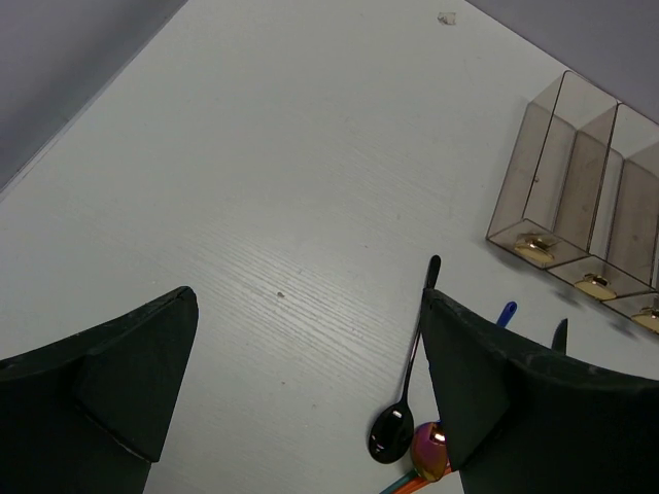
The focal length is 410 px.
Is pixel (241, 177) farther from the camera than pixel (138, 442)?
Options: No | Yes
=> Yes
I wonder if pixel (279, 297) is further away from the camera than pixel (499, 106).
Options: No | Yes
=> No
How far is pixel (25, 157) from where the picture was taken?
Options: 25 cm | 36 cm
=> 36 cm
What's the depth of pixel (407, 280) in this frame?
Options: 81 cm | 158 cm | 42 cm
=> 42 cm
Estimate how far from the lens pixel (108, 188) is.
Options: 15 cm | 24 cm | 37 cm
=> 37 cm
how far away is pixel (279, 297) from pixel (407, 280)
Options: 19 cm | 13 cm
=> 13 cm
